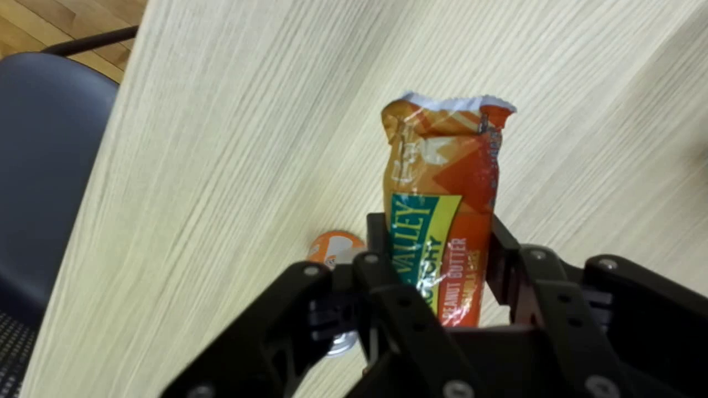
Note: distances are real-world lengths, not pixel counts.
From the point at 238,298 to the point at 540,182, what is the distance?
1.023ft

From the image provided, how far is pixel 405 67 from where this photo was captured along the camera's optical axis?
0.320 meters

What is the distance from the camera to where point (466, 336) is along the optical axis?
0.304 feet

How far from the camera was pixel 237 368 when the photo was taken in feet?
0.270

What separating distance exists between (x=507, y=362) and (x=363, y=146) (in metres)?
0.274

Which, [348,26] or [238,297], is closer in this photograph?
[348,26]

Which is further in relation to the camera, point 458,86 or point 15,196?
point 15,196

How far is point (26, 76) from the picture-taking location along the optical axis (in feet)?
2.002

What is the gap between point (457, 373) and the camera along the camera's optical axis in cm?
7.2

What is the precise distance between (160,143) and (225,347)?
31.5 cm

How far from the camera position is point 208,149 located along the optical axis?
356 mm

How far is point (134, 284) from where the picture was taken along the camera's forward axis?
0.419 meters

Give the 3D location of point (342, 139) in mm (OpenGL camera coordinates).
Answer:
(-13, 47, -345)

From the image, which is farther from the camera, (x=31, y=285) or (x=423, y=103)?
(x=31, y=285)

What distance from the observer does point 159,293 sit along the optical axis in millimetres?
421

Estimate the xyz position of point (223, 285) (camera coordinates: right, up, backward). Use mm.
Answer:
(-137, -93, -412)

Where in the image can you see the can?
(336, 242)

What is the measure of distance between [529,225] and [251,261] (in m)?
0.265
